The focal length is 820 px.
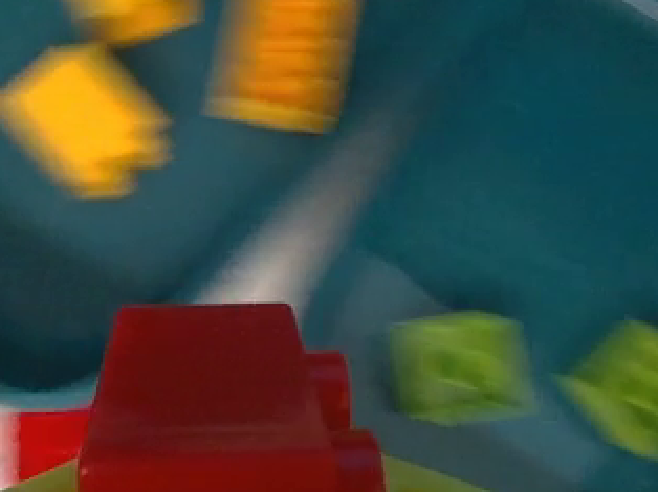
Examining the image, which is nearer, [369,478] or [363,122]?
[369,478]

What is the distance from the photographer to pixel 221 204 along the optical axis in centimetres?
29.7

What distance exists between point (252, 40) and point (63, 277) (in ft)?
0.353

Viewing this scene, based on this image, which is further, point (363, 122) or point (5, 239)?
point (363, 122)

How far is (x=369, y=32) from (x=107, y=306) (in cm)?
14.4

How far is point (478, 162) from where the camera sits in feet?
1.046

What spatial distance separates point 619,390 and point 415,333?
0.073 m

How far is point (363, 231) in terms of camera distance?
0.304 metres

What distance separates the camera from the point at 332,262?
30.3cm

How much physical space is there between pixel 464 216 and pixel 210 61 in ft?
0.366

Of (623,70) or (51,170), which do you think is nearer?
(51,170)

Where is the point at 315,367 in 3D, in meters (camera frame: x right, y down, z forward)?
(-0.002, 0.012, 0.087)

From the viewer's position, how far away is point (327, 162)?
0.308 m

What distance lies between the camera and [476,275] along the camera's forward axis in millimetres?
312

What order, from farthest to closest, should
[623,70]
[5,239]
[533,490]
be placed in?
[623,70], [533,490], [5,239]

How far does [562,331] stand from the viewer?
0.315m

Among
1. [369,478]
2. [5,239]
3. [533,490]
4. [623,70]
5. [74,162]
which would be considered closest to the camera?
[369,478]

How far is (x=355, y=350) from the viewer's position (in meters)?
0.299

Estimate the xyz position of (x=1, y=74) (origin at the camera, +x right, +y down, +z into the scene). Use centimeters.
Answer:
(-12.2, -6.4, 29.0)

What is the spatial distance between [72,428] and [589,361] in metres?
0.186

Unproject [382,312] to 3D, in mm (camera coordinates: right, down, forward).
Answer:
(18, 24, 303)

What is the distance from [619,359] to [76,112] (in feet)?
0.667

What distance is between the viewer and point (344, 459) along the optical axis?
0.069 meters
